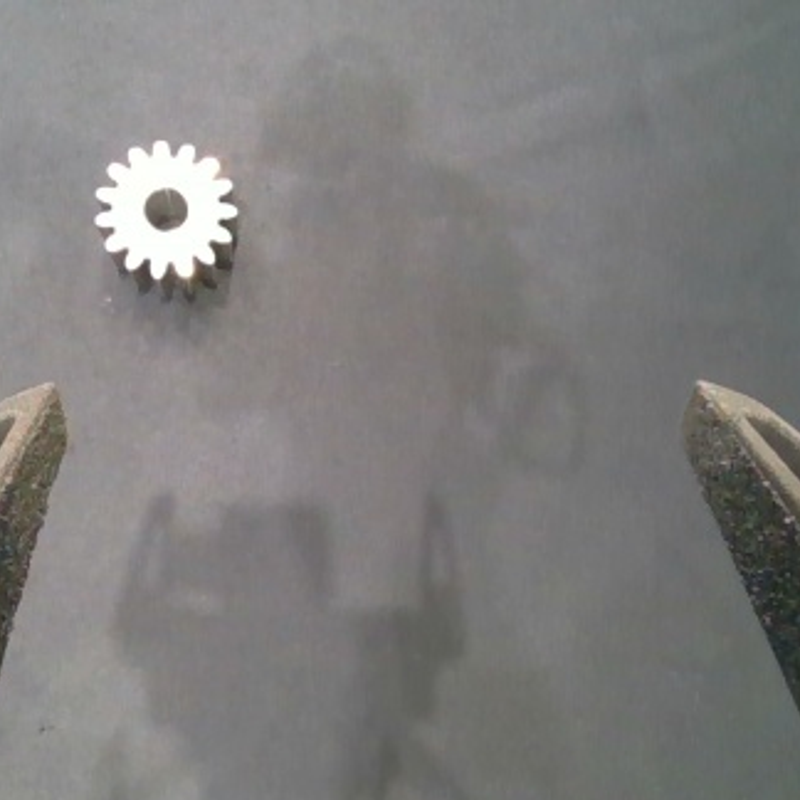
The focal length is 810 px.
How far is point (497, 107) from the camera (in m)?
0.33
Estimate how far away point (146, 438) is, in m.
0.31
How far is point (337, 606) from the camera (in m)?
0.31
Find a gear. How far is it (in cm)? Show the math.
Position in the image: (166, 223)
Opposite edges: (159, 280), (171, 152)
Size in pixels = sqrt((171 - 159)^2 + (280 - 152)^2) = 129 px
True size ≈ 4.6 cm
Depth = focal length * true size / size in pixels = 810 * 4.6 / 129 = 28.9 cm
